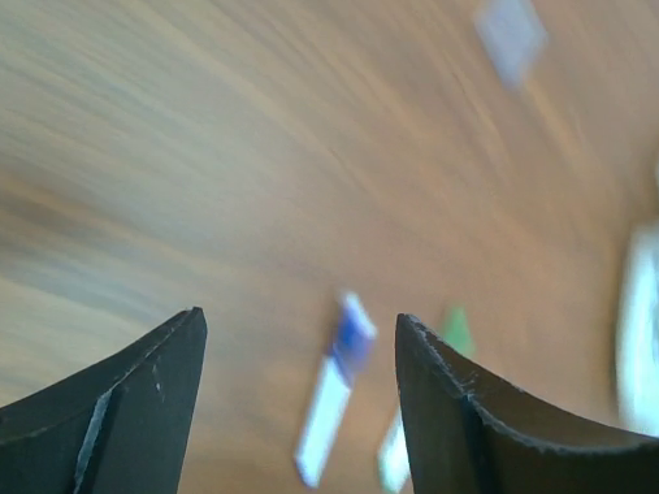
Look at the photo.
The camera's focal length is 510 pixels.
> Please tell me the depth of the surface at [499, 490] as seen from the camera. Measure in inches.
2.5 inches.
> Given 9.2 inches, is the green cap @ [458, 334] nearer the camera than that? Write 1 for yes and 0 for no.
0
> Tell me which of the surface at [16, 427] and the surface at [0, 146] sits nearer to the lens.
The surface at [16, 427].
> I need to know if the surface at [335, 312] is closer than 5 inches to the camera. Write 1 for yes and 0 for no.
0
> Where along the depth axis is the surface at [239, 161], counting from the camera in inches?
9.4 inches.
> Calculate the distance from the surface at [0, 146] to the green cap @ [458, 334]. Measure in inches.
11.4 inches.
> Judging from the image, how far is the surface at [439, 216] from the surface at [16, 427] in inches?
10.8 inches.
